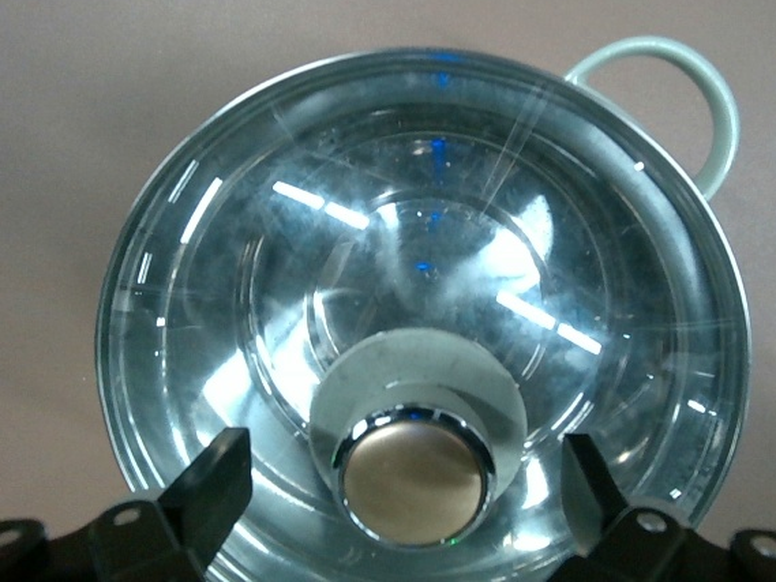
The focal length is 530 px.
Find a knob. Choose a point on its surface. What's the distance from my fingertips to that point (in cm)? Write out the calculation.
Where the fingertips would meet: pixel (407, 460), depth ~ 16.4 cm
Knob: pixel (416, 480), depth ~ 13.5 cm
Forward = object depth - fingertip depth = 13.5 - 16.4 = -2.9 cm
Right of the fingertips ~ 0.4 cm
Down from the fingertips ~ -0.6 cm
Straight-line distance = sqrt(forward**2 + right**2 + down**2) = sqrt((-2.9)**2 + 0.4**2 + (-0.6)**2) = 3.0 cm
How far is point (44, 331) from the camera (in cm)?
33.7
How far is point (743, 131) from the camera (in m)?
0.308
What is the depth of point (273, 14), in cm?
29.8
